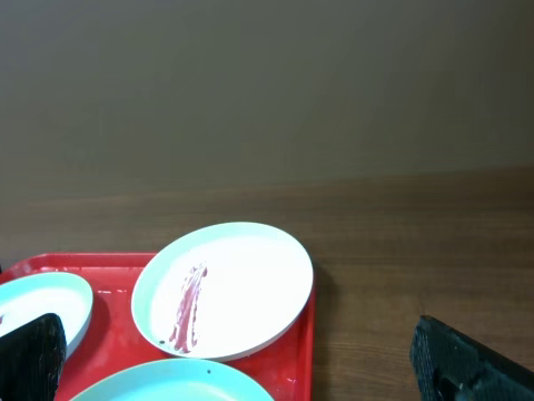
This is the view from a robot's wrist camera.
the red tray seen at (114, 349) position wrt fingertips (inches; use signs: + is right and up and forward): -4.7, -7.9, 7.1
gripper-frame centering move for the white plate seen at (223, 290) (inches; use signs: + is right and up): -0.7, -6.8
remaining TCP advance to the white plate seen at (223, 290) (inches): 9.2
